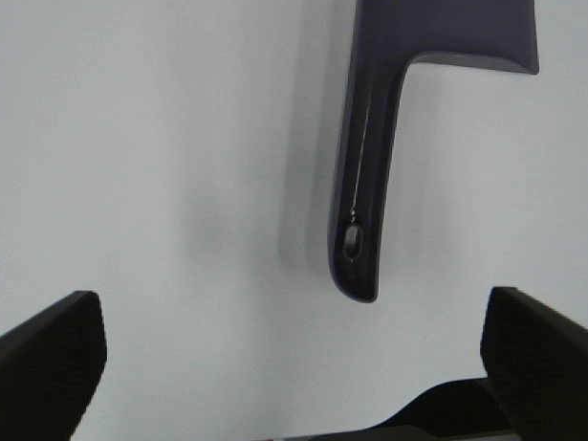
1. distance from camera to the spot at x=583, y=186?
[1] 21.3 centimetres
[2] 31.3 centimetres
2
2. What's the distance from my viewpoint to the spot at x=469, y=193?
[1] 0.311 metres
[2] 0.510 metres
1
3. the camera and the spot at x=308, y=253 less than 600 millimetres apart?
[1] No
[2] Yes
2
